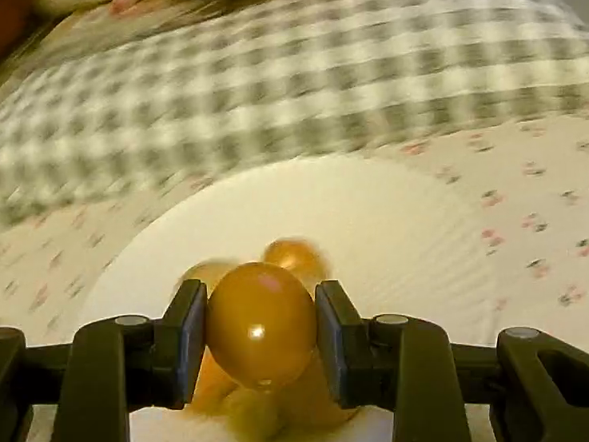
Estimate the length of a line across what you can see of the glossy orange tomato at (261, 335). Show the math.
Physical span ≈ 2.9 cm
Opposite edges: (261, 263), (261, 388)
Apparent span = 388 - 263 = 125 px
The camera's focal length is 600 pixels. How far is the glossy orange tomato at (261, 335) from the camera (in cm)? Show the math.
Depth = focal length · physical span / apparent span = 600 · 2.9 / 125 = 13.9 cm
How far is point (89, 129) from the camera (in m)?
0.45
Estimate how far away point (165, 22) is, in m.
0.54
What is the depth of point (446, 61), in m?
0.38
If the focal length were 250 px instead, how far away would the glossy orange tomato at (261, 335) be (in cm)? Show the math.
Depth = focal length · physical span / apparent span = 250 · 2.9 / 125 = 5.8 cm
